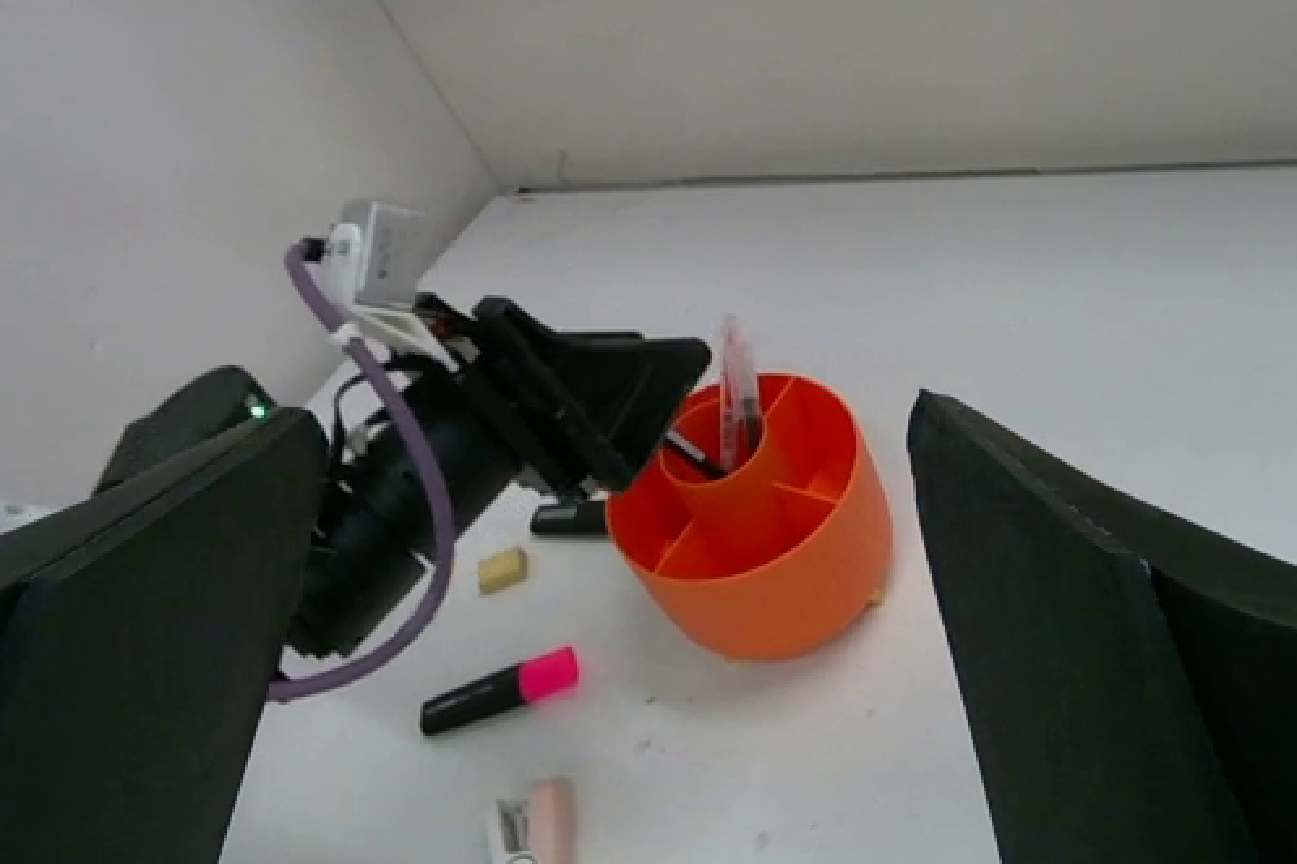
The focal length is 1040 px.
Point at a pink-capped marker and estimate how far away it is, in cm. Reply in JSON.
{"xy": [502, 693], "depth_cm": 61.7}
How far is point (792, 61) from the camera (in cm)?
88.6
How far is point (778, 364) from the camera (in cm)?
76.5
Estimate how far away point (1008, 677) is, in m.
0.109
